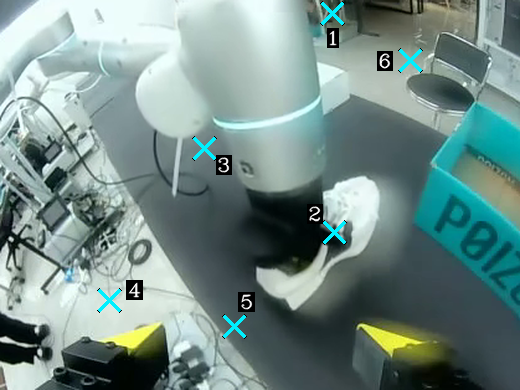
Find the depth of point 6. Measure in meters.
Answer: 2.30 meters
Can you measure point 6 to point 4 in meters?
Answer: 3.56 meters
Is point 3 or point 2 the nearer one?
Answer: Point 2
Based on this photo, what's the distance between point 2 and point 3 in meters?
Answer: 0.55 meters
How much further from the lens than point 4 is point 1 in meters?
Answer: 1.47 meters
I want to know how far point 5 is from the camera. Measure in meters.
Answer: 0.42 meters
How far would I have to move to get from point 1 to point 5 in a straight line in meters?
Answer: 3.86 meters
